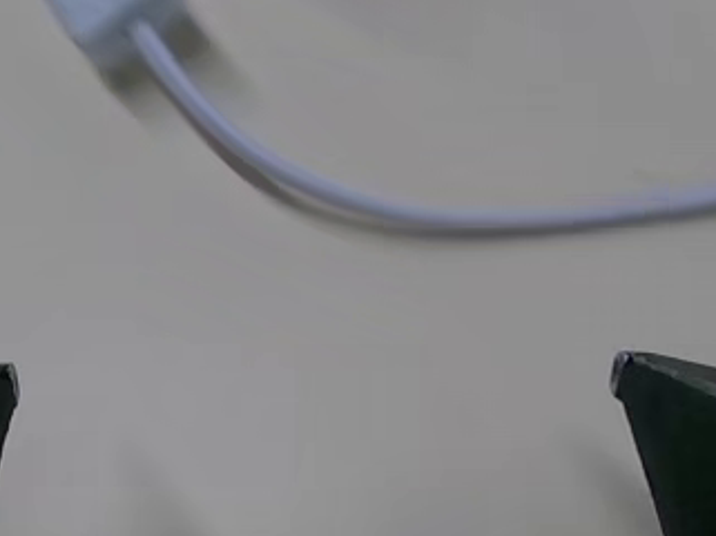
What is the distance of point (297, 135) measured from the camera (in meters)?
0.19

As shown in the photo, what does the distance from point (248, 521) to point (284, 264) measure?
5.2 cm

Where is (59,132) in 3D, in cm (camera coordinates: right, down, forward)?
(-6.9, -3.1, 19.8)

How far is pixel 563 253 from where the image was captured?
173 mm

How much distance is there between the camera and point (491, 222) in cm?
17.6

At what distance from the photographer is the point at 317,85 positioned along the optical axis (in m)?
0.20

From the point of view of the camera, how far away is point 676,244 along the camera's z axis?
0.17 meters

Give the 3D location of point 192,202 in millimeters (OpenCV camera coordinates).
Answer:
(-35, -14, 187)

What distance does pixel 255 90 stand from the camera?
19.9 cm

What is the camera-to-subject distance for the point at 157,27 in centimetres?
19.7

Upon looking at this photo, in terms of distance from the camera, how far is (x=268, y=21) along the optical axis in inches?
8.20

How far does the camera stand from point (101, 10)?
18.7 cm

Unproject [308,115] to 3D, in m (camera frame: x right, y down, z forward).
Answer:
(-0.011, -0.033, 0.195)
